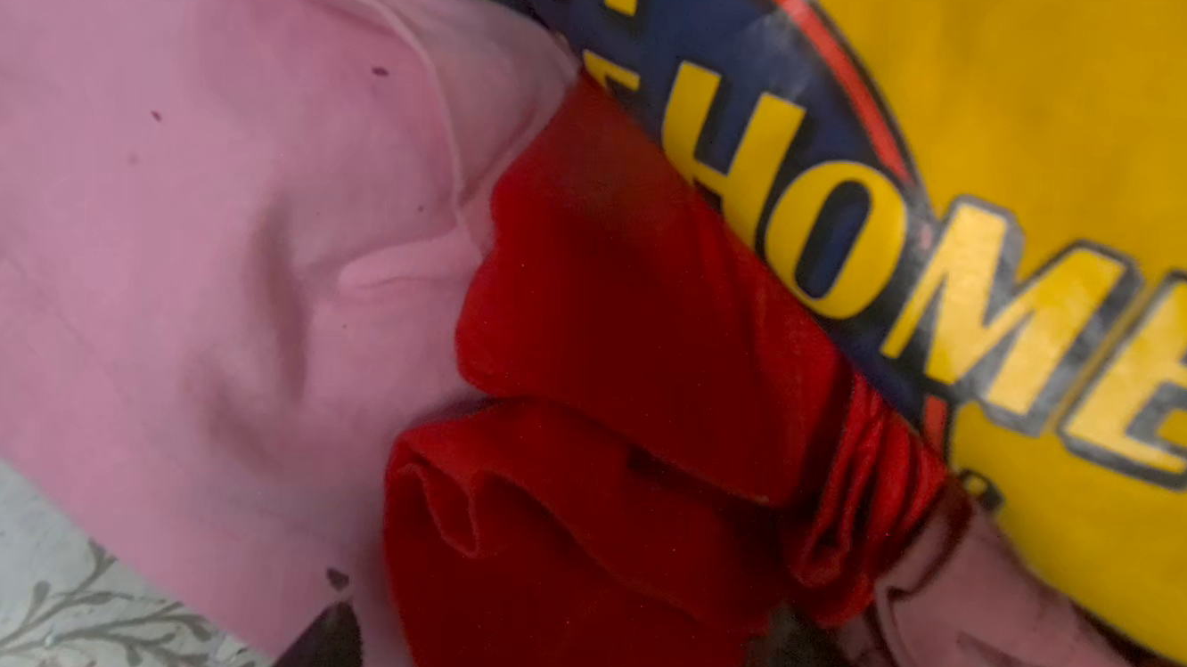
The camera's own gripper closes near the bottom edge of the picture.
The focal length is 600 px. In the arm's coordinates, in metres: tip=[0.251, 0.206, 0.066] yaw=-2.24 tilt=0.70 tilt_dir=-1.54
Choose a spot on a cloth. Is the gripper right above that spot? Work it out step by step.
Cloth: at (577, 560)
Where the gripper would land: (492, 571)
Gap right in the picture ≈ 0.016 m
Gap up in the picture ≈ -0.001 m
Picture right, in the arm's axes = (cos(yaw), sin(yaw)) = (cos(-2.24), sin(-2.24)) = (-0.620, -0.784)
Picture up, in the arm's axes = (-sin(yaw), cos(yaw)) = (0.784, -0.620)
Move = gap right × picture right + gap up × picture up = 0.016 × (-0.620, -0.784) + (-0.001) × (0.784, -0.620) = (-0.011, -0.012) m
New position = tip + move = (0.251, 0.206) + (-0.011, -0.012) = (0.240, 0.194) m
Length of the move = √((-0.011)² + (-0.012)²) = 0.016 m
Lined up (within 0.02 m)? 0.016 < 0.02, so yes
